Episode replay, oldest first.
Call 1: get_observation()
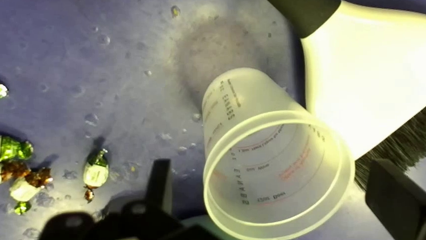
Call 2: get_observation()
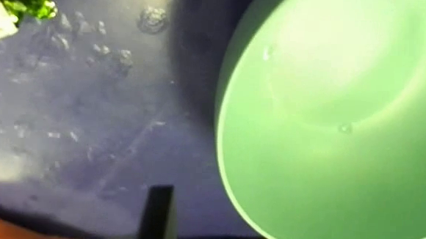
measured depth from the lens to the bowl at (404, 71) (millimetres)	294
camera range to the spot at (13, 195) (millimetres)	297
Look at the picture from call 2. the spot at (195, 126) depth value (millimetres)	293
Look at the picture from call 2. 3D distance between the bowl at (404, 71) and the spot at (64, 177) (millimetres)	195
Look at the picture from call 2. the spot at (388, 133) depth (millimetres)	305
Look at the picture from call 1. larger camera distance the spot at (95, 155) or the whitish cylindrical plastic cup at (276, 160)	spot at (95, 155)
